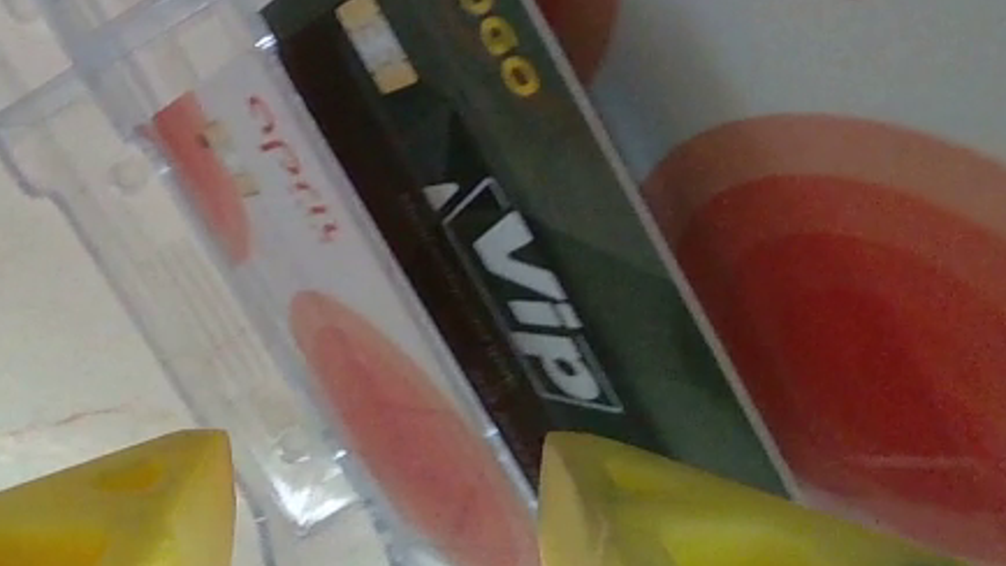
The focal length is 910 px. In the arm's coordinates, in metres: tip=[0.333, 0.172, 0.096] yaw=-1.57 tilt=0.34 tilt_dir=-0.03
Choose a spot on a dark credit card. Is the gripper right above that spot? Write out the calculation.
Dark credit card: pixel (418, 56)
Going straight down, the gripper lands at: (382, 272)
Error right in the image ≈ 0.003 m
Error up in the image ≈ 0.043 m
Image right, in the arm's axes = (cos(yaw), sin(yaw)) = (cos(-1.57), sin(-1.57)) = (0.001, -1.000)
Image up, in the arm's axes = (-sin(yaw), cos(yaw)) = (1.000, 0.001)
Move = error right * image right + error up * image up = 0.003 * (0.001, -1.000) + 0.043 * (1.000, 0.001) = (0.043, -0.003) m
New position = tip + move = (0.333, 0.172) + (0.043, -0.003) = (0.376, 0.169) m
Distance to move = sqrt(0.043^2 + (-0.003)^2) = 0.043 m
Lined up (within 0.02 m)? 0.043 >= 0.02, so no
